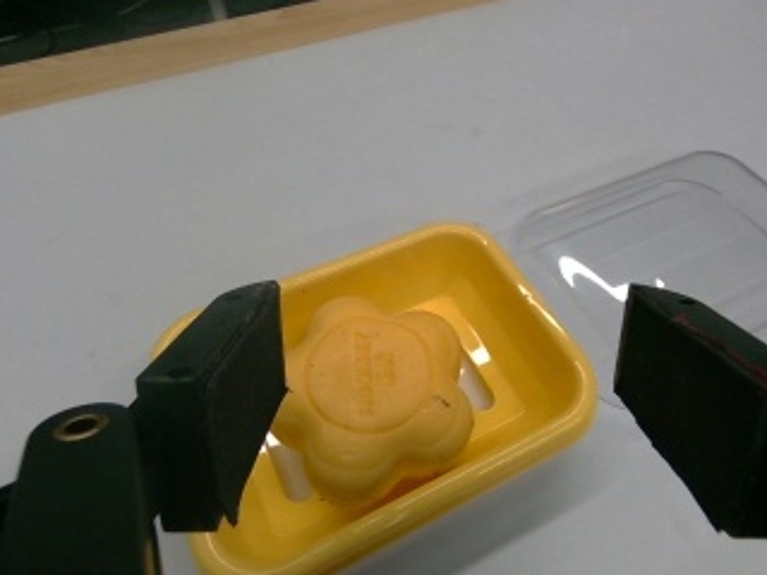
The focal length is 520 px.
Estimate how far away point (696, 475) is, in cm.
7.7
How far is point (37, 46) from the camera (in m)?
1.406
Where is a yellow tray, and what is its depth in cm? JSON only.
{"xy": [439, 269], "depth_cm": 20.9}
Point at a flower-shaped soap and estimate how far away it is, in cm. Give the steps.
Pixel: (372, 418)
Endpoints: (359, 501), (392, 317)
Apparent span = √((392 - 359)² + (501 - 317)²) = 187 px
Real span ≈ 5.5 cm
Depth = focal length × real span / apparent span = 520 × 5.5 / 187 = 15.3 cm
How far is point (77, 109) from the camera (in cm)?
29.4
